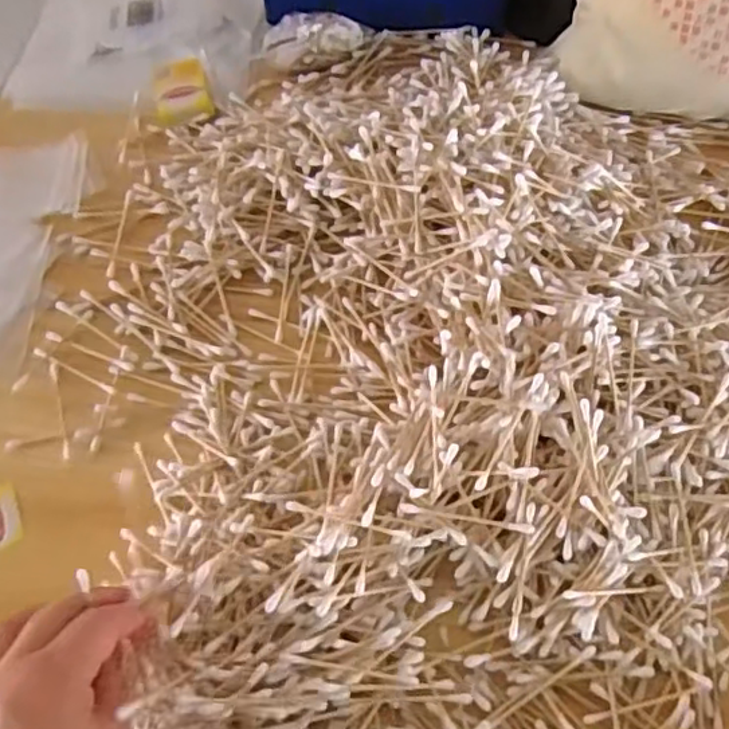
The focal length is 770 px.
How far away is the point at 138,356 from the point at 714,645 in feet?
1.31

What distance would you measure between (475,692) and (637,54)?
44.6 centimetres

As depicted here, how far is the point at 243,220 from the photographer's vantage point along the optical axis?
0.58 m

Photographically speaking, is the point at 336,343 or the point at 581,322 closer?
the point at 581,322

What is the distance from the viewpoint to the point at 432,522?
1.403ft

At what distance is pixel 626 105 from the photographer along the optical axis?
0.58 meters

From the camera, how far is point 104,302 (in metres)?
0.55

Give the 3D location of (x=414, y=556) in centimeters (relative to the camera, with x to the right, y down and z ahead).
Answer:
(2.8, 10.7, 43.1)

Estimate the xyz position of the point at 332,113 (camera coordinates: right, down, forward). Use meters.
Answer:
(-0.023, -0.183, 0.561)

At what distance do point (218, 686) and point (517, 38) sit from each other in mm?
540

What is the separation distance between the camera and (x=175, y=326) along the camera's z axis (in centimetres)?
53.6

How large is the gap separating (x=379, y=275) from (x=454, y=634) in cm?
23.4

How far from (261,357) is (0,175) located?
0.893 feet

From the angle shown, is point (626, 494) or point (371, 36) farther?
point (371, 36)

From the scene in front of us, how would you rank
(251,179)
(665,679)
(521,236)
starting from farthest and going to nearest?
(251,179) > (521,236) > (665,679)

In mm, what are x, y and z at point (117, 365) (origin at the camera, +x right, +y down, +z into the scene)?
(-163, 1, 527)

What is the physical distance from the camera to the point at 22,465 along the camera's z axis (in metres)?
0.51

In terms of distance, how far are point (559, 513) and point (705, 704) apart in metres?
0.13

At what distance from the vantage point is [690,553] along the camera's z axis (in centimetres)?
42.2

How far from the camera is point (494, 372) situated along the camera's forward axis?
462 millimetres

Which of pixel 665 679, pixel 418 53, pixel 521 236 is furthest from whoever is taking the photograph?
pixel 418 53

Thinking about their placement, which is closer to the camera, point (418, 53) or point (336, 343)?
point (336, 343)

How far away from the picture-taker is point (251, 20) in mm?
667
